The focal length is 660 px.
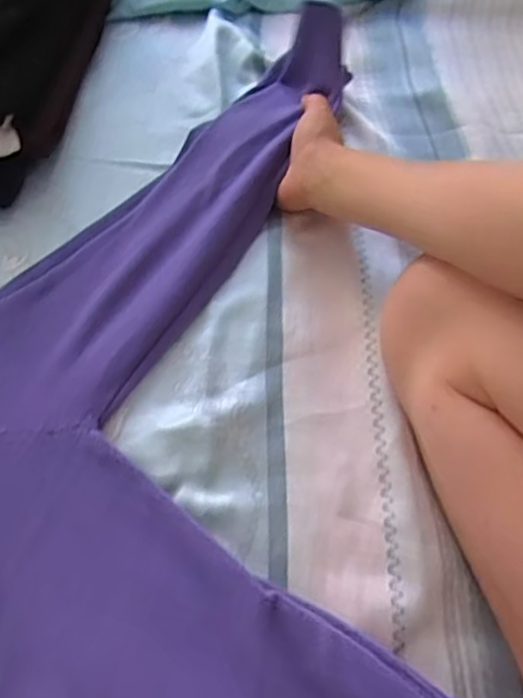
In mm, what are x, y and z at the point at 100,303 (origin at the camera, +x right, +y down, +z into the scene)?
(-126, -36, 508)

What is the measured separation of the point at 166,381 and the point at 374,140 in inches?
11.93

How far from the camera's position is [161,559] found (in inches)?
16.76

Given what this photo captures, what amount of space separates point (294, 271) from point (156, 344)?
0.13 m

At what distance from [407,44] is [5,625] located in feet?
2.02

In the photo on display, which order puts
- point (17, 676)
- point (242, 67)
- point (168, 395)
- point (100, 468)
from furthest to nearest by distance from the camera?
1. point (242, 67)
2. point (168, 395)
3. point (100, 468)
4. point (17, 676)

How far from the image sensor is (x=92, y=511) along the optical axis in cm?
43.4

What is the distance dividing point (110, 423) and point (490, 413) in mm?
251

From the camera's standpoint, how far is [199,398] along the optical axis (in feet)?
1.59

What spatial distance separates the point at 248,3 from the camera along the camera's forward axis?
681 millimetres

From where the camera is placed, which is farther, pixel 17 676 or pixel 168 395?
pixel 168 395

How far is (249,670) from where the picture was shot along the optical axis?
410 mm

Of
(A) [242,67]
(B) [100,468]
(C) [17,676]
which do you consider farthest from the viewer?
(A) [242,67]

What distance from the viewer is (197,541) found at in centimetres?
42.8

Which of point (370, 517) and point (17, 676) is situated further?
point (370, 517)

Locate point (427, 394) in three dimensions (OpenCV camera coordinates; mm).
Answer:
(100, 26, 424)

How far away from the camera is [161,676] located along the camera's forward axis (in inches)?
16.05

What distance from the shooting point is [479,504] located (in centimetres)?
41.8

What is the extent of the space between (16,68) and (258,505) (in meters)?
0.42

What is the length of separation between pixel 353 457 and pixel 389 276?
149 mm

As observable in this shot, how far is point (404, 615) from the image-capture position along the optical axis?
1.480ft

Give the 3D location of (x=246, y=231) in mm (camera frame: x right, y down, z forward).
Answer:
(-12, -98, 543)

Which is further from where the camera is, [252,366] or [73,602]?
[252,366]
